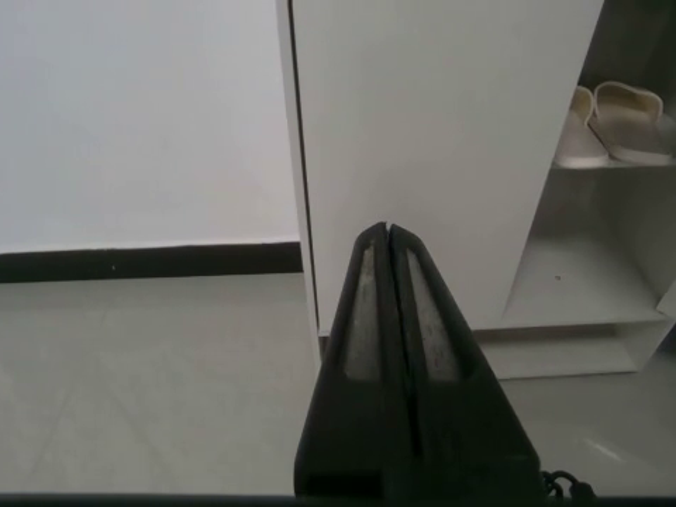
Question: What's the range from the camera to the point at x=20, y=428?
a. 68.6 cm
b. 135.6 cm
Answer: a

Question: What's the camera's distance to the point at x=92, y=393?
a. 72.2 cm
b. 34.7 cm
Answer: a

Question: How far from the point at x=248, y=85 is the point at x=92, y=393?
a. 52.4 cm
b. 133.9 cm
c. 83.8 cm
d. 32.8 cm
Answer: a

